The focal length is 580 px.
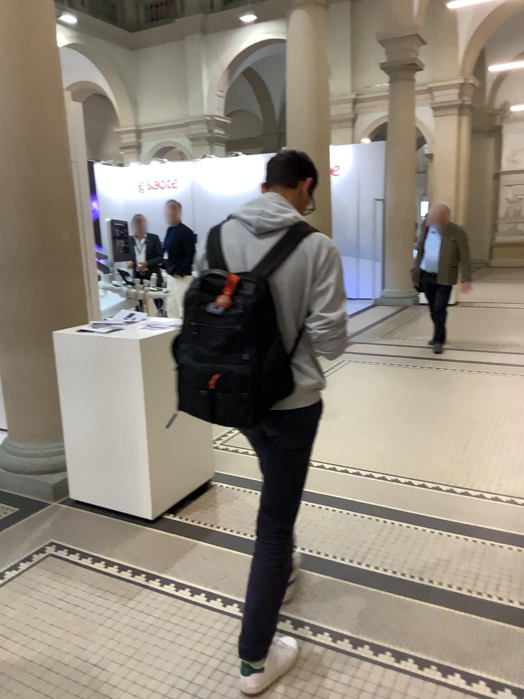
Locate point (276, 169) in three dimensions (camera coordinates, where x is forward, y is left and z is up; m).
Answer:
(1.93, -0.04, 0.59)

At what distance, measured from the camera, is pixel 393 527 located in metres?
2.94

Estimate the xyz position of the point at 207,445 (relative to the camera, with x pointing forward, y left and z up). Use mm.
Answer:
(3480, 334, -585)

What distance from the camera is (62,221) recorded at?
338cm

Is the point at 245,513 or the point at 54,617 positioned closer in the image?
the point at 54,617

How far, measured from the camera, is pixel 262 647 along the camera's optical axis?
192 centimetres

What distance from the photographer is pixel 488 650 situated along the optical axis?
2080mm

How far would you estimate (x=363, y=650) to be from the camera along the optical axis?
211cm

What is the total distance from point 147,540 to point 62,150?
220cm

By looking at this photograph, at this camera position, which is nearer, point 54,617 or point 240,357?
point 240,357

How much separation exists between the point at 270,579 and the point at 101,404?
153cm

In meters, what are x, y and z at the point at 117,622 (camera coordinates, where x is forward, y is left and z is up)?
(2.29, 0.57, -1.08)

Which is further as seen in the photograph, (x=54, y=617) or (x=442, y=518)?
(x=442, y=518)

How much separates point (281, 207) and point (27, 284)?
2.05m

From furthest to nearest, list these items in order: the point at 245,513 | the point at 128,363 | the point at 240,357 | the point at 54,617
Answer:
the point at 245,513 → the point at 128,363 → the point at 54,617 → the point at 240,357

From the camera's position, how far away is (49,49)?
3.19 metres

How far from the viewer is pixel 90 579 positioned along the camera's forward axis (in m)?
2.59

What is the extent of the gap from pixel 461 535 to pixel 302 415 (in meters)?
1.50

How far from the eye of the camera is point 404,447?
157 inches

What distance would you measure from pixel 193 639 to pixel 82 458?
1351mm

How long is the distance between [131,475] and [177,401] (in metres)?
1.50

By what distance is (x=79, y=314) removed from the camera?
351 centimetres

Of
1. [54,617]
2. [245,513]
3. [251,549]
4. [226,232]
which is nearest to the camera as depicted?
[226,232]
